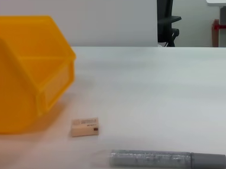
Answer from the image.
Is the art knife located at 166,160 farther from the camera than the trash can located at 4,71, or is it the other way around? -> trash can
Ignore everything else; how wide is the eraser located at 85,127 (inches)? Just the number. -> 0.8
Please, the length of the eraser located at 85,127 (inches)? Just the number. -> 1.2
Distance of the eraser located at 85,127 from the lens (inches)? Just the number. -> 16.2
